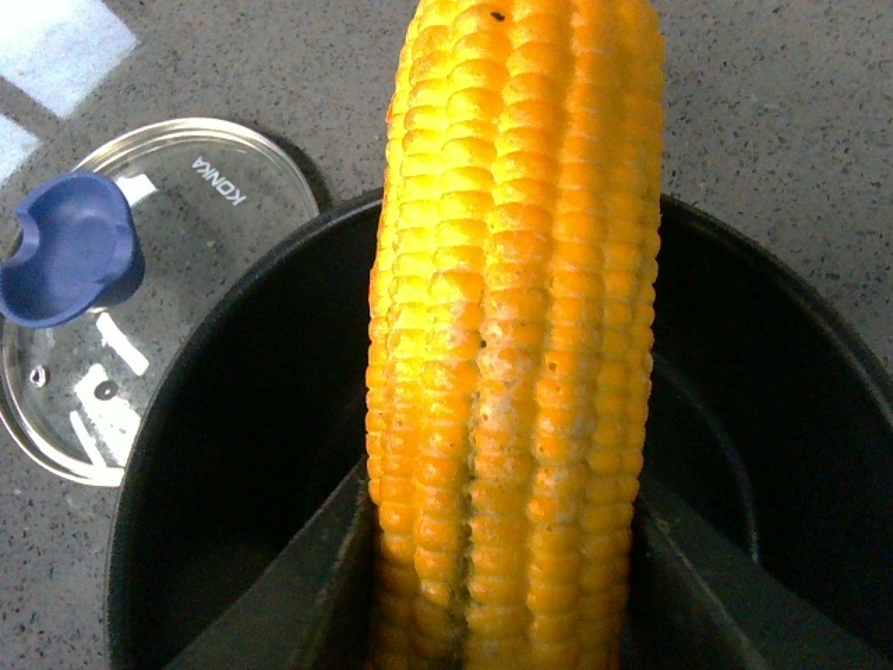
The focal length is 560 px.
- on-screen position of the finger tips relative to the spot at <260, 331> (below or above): Below
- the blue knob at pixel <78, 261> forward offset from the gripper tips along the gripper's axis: 11 centimeters
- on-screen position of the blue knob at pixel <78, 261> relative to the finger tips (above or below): Above
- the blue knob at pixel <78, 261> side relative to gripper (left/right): Left
